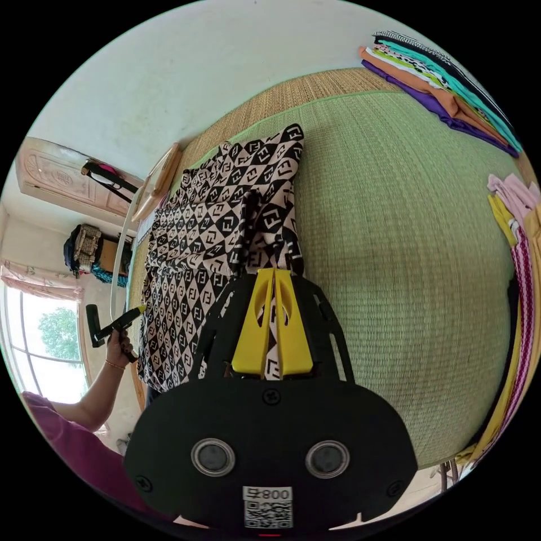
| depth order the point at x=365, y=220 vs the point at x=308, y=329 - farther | The point at x=365, y=220. |
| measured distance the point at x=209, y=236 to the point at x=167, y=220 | 288 mm. |
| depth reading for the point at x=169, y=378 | 297 mm. |
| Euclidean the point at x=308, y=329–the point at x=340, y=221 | 153 mm. |
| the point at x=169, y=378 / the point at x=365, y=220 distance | 509 mm. |
